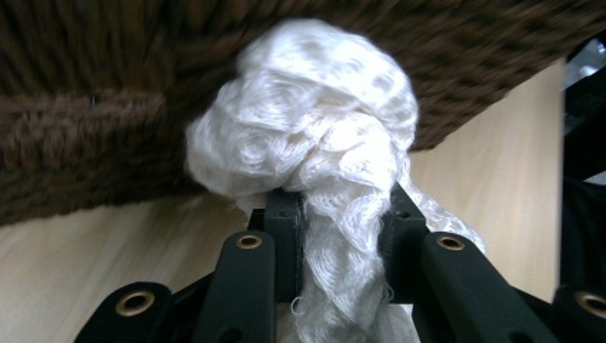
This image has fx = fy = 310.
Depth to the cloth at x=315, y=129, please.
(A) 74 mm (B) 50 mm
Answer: A
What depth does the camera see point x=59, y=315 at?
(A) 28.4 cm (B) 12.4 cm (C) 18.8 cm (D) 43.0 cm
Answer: B
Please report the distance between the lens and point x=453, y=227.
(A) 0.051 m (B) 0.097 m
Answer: B
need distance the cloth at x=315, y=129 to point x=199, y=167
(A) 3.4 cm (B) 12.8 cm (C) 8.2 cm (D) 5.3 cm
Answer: A
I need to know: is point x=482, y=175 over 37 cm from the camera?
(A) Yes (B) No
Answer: B
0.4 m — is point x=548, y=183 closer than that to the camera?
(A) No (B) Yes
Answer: B
